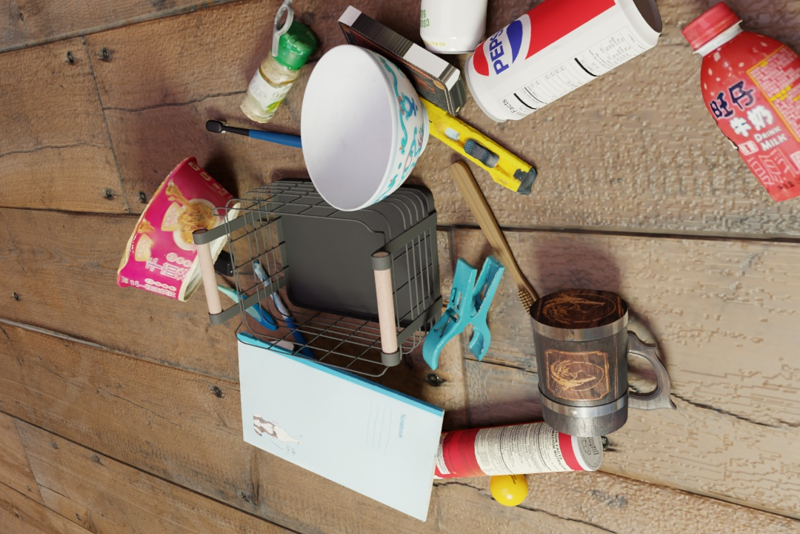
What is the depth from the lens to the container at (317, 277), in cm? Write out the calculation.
Edges: (200, 271), (440, 273)
Real span across the line of sight ≈ 25.2 cm
Span in pixels = sqrt((440 - 200)^2 + (273 - 271)^2) = 240 px
Focal length ≈ 680 px
Depth = focal length * real span / span in pixels = 680 * 25.2 / 240 = 71.4 cm
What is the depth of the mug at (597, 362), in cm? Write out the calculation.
Edges: (598, 289), (598, 436)
Real span across the line of sight ≈ 12.9 cm
Span in pixels = 436 - 289 = 147 px
Depth = focal length * real span / span in pixels = 680 * 12.9 / 147 = 59.7 cm
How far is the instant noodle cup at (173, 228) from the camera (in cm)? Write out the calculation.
Edges: (195, 158), (142, 289)
Real span across the line of sight ≈ 16.8 cm
Span in pixels = sqrt((195 - 142)^2 + (289 - 158)^2) = 141 px
Depth = focal length * real span / span in pixels = 680 * 16.8 / 141 = 81.0 cm
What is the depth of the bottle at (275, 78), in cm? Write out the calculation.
Edges: (309, 27), (248, 118)
Real span across the line of sight ≈ 11.4 cm
Span in pixels = sqrt((309 - 248)^2 + (118 - 27)^2) = 110 px
Depth = focal length * real span / span in pixels = 680 * 11.4 / 110 = 70.5 cm
